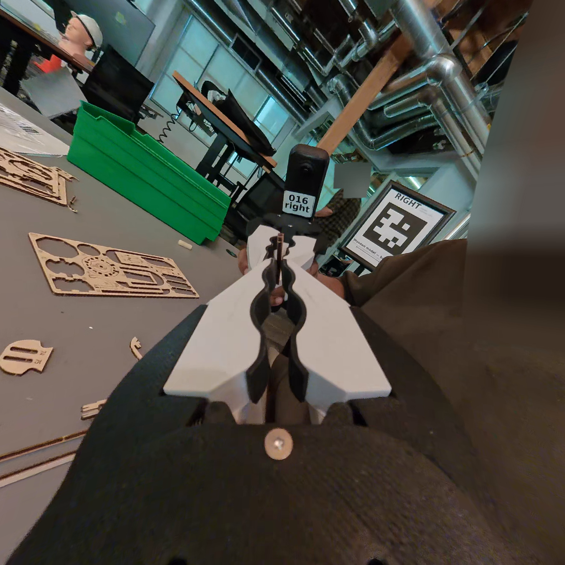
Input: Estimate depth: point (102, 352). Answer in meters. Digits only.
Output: 0.19
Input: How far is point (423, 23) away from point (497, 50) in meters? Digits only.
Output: 0.88
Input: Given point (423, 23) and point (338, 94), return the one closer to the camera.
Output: point (423, 23)
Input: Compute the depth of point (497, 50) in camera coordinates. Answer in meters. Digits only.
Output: 2.22
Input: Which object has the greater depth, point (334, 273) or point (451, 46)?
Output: point (334, 273)
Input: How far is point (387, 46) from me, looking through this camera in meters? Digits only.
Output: 2.75
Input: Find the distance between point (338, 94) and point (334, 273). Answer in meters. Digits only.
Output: 2.72
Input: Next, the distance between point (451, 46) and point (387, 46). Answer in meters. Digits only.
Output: 0.96
